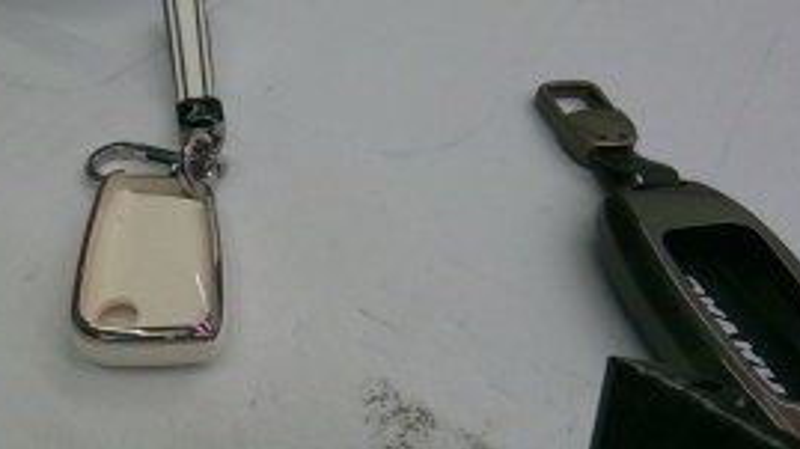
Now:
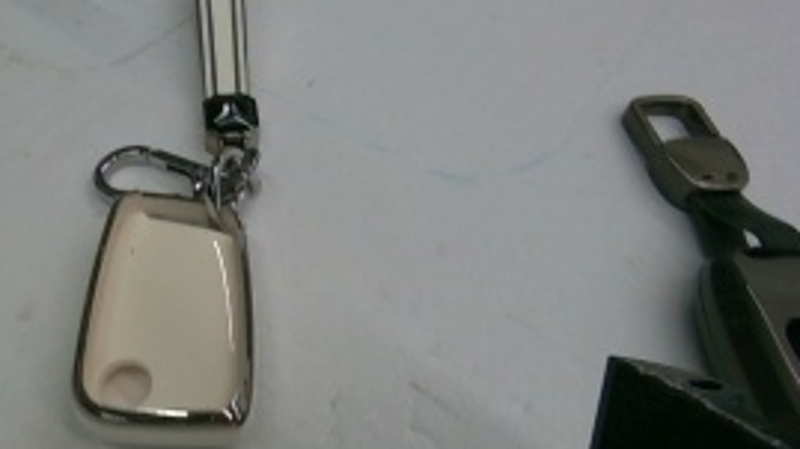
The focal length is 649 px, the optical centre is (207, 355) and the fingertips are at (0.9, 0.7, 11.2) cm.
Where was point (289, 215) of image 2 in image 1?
[253, 190]
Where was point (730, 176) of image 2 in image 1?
[621, 136]
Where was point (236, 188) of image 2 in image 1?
[205, 167]
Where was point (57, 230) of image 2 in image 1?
[54, 211]
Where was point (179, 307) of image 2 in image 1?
[160, 257]
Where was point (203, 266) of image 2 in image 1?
[179, 226]
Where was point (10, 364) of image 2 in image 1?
[16, 314]
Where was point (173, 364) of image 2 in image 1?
[157, 300]
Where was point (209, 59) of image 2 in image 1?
[180, 73]
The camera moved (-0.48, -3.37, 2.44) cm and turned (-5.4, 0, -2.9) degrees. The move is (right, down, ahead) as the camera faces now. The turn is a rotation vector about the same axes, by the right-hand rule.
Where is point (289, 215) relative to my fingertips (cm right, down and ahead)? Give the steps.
Same point in image 1: (253, 190)
Lens distortion: small
Without the rotation = (253, 190) rotated by (5.4, 0, 2.9) degrees = (264, 126)
Shift in y = 126 - 215 = -89 px
Pixels from centre = 126 - 355 = -229 px
Depth = (focal length × move down - pixels from centre × move ahead) / shift = (649 × (-3.37) - (-229) × 2.44) / (-89) = (-2187.13 - (-558.76)) / (-89) = -1628.37 / (-89) = 18.3 cm
Right of the camera = (x - centre x) × depth / focal length = (289 - 207) × 18.3 / 649 = 2.3 cm
Down from the camera = (y - centre y) × depth / focal length = (215 - 355) × 18.3 / 649 = -3.9 cm
From the fingertips = (right, down, depth) - fingertips = (2.3, -3.9, 18.3) - (0.9, 0.7, 11.2) = (1.4, -4.6, 7.1) cm
Between the fingers? no
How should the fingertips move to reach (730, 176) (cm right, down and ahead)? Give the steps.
Same point in image 1: (621, 136)
Lens distortion: small
Without the rotation = (621, 136) rotated by (5.4, 0, 2.9) degrees = (648, 88)
Shift in y = 88 - 176 = -88 px
Pixels from centre = 88 - 355 = -267 px
Depth = (focal length × move down - pixels from centre × move ahead) / shift = (649 × (-3.37) - (-267) × 2.44) / (-88) = (-2187.13 - (-651.48)) / (-88) = -1535.65 / (-88) = 17.5 cm
Right of the camera ≈ 14.3 cm
Down from the camera ≈ -4.9 cm
From the fingertips = (right, down, depth) - fingertips = (14.3, -4.9, 17.5) - (0.9, 0.7, 11.2) = (13.4, -5.6, 6.3) cm
Between the fingers? no
